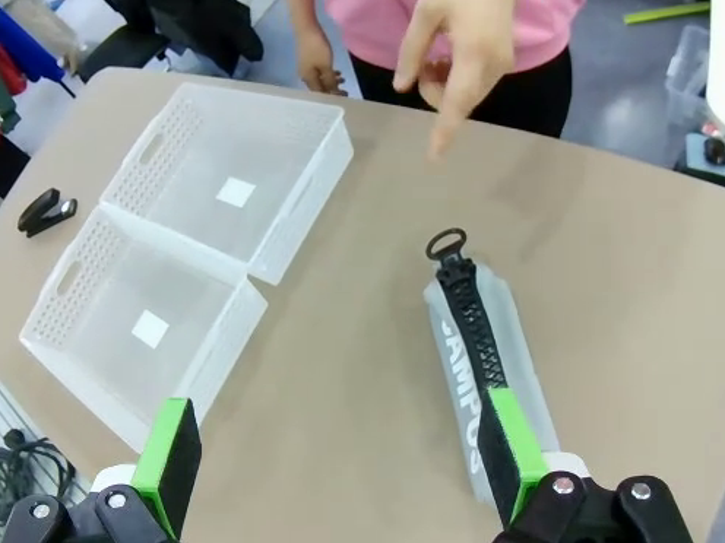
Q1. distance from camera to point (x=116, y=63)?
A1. It's about 193.0 centimetres away.

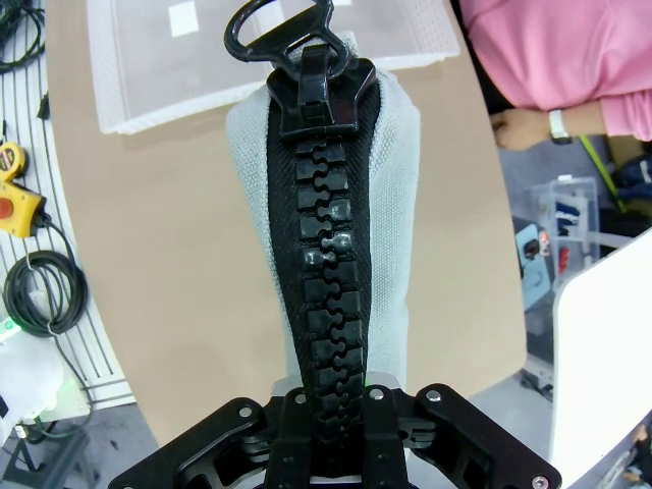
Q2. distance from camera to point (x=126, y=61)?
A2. It's about 37.9 centimetres away.

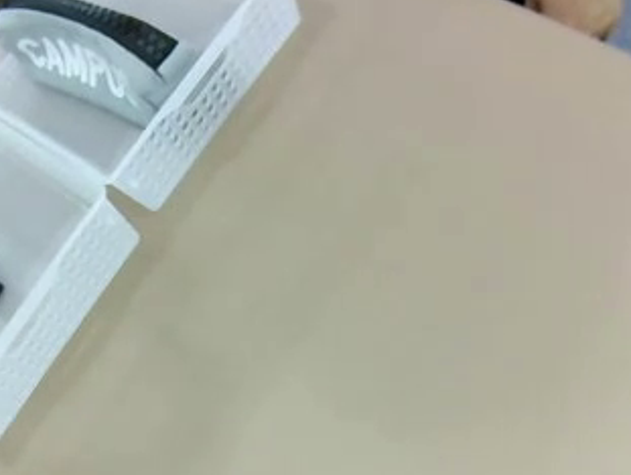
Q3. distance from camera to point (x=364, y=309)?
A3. It's about 46.6 centimetres away.

